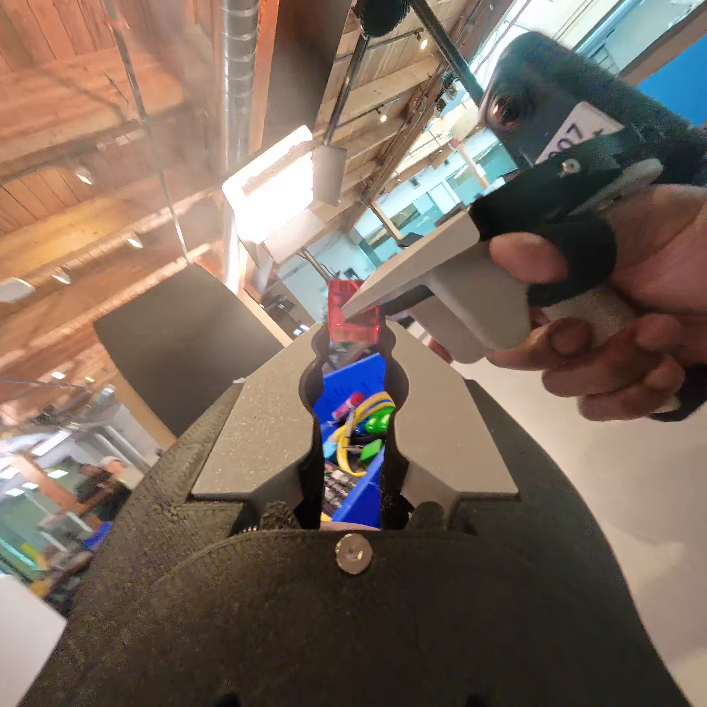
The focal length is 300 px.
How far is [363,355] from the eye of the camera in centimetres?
191.6

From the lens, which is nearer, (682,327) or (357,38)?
(682,327)

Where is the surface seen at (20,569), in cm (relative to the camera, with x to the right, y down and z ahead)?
(-459.6, 298.5, 409.3)

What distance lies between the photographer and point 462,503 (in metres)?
0.062

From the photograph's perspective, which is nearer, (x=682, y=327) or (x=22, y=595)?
(x=682, y=327)

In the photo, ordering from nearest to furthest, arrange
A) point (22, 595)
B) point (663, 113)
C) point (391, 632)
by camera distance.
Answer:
point (391, 632) → point (663, 113) → point (22, 595)

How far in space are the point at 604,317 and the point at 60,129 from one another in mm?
3016

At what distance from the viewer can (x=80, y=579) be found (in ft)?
10.189

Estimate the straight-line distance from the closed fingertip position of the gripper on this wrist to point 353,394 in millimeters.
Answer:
315

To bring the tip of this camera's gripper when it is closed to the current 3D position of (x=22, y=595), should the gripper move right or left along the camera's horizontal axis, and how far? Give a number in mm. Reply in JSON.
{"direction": "left", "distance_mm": 276}

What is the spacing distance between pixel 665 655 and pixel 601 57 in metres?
6.600

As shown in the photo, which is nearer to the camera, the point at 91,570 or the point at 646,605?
the point at 91,570

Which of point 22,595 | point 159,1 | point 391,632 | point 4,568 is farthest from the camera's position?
point 4,568

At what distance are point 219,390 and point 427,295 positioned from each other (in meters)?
0.584

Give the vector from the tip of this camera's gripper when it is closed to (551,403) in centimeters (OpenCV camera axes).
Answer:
(17.1, 6.0, 10.5)

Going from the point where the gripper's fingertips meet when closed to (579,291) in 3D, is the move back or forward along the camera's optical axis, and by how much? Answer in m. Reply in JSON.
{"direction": "back", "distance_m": 0.034}

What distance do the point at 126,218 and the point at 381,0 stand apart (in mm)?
3063

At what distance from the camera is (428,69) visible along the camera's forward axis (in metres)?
4.852

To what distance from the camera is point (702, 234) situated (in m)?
0.110

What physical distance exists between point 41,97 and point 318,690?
3.147m

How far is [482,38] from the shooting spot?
14.608 ft

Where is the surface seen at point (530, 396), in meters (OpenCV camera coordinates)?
(0.169, 0.041, 0.284)

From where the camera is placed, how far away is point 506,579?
0.047 meters

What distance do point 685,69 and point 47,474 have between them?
757.4cm

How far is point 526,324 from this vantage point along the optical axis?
124 millimetres

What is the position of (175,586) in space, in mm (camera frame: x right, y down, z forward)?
(-28, 37, 47)

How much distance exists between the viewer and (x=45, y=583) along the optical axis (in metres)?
3.069
